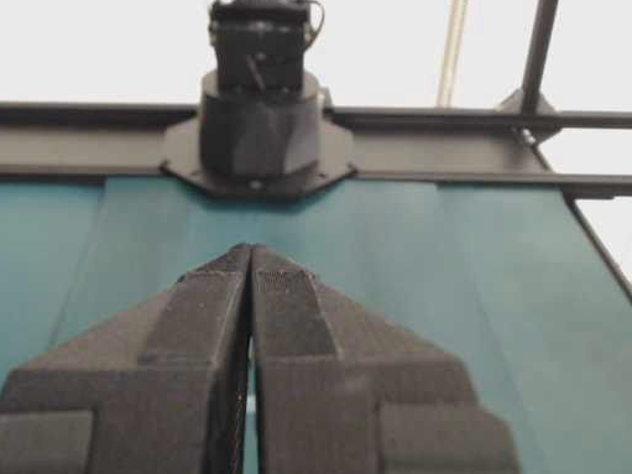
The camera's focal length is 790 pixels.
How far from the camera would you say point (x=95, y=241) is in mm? Approx. 614 mm
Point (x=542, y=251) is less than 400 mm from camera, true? Nope
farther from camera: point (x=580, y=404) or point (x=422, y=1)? Point (x=422, y=1)
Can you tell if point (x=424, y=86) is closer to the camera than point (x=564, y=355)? Nope
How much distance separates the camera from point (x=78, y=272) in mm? Approx. 579 mm
